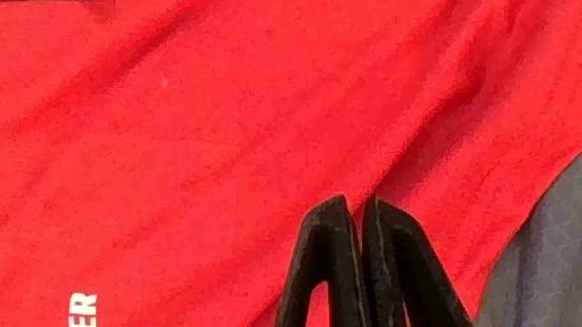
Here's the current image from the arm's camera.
How far back from the lens is the surface at <483, 170>, in cm? Answer in a sentence.
Answer:
Its depth is about 27.3 centimeters.
How far back from the lens is the surface at <451, 162>, in cm? Answer in a sentence.
Answer:
Its depth is about 27.2 centimeters.
How far back from the lens is the surface at <309, 140>, in cm? Answer in a sentence.
Answer:
Its depth is about 28.8 centimeters.
How far back from the lens is the shirt @ <80, 112>, in cm? Answer in a sentence.
Answer:
Its depth is about 29.6 centimeters.
